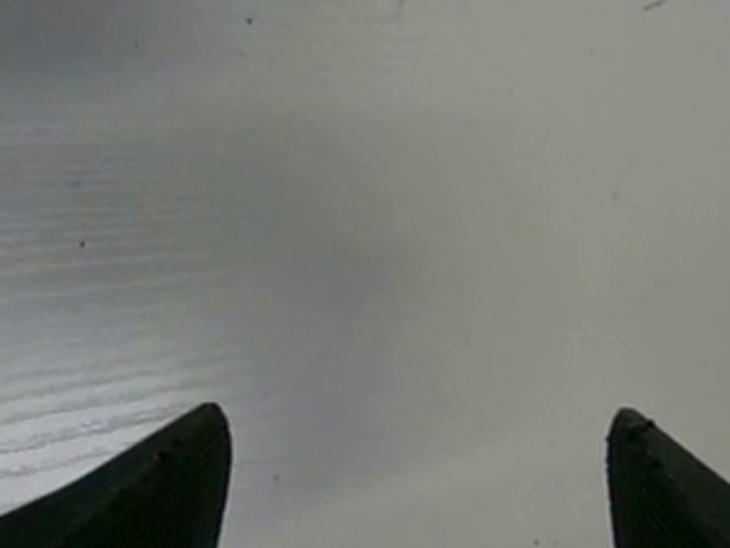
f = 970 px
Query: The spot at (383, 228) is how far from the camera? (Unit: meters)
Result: 0.243 meters
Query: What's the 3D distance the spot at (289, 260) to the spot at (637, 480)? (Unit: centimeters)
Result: 12.1 centimeters
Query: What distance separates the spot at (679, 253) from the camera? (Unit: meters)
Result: 0.322 meters
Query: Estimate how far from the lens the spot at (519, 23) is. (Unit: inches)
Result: 10.0 inches
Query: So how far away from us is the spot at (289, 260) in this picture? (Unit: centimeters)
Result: 22.8 centimeters
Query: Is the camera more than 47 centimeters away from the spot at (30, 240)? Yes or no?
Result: No
